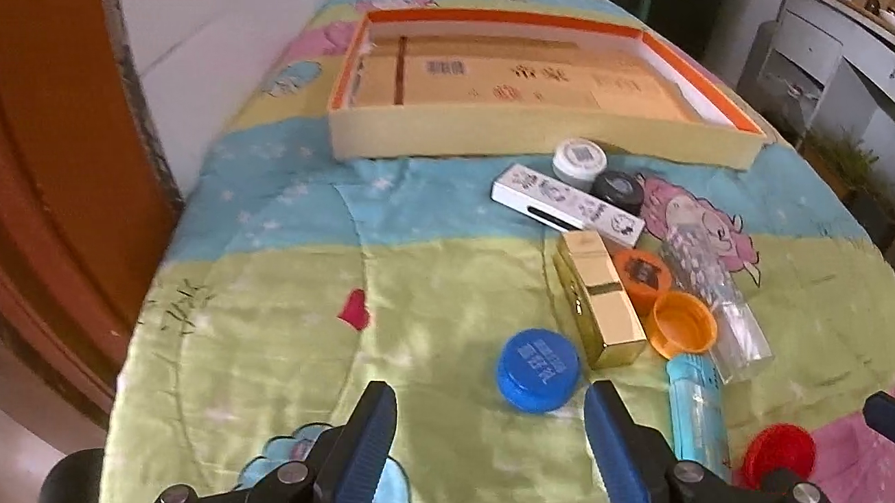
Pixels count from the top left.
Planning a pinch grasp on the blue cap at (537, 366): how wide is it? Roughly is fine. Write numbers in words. three centimetres
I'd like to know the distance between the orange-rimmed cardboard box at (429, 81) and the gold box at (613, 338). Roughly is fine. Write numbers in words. twenty-four centimetres
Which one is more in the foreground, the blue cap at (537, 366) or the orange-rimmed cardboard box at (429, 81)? the blue cap
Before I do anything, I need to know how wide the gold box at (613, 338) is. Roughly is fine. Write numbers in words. two centimetres
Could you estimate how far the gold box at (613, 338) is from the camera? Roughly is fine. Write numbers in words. fifteen centimetres
